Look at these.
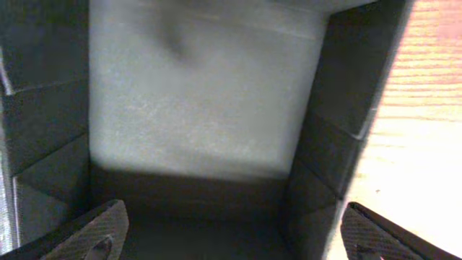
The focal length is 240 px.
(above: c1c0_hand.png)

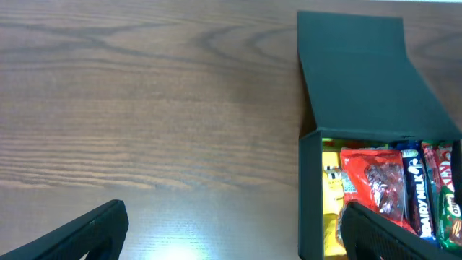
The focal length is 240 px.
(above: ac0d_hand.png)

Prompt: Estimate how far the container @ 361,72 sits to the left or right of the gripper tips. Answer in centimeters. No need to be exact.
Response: right 21 centimeters

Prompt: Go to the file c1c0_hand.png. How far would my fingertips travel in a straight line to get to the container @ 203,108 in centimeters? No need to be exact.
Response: approximately 11 centimeters

